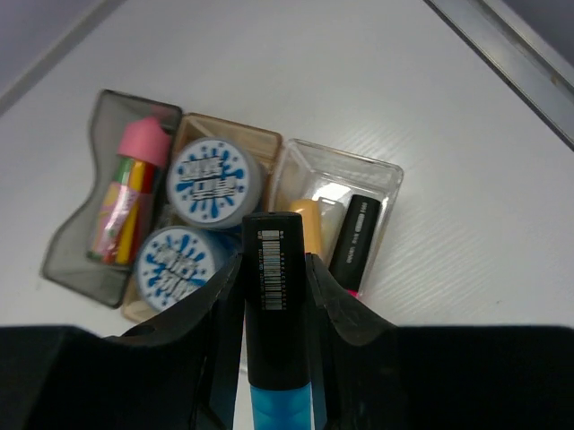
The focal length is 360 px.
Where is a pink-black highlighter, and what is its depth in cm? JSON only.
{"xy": [354, 237], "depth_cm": 26.8}
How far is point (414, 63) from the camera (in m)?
0.291
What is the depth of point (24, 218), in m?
0.368
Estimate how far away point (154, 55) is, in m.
0.354
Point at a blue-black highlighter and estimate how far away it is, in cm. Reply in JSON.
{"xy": [276, 313], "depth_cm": 13.5}
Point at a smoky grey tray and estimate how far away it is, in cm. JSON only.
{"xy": [81, 242], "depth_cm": 29.0}
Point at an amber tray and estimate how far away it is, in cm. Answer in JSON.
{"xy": [250, 136], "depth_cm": 24.6}
